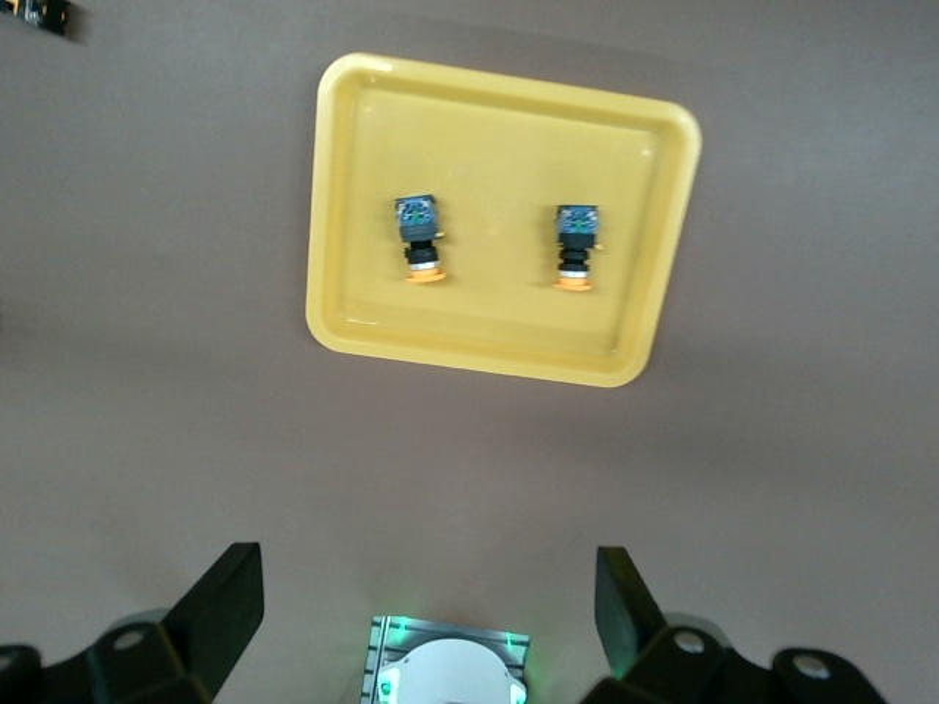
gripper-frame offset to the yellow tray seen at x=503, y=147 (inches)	right 1.7 / up 8.1 / forward 15.0
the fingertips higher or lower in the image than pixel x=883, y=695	higher
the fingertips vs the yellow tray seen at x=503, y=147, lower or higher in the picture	lower
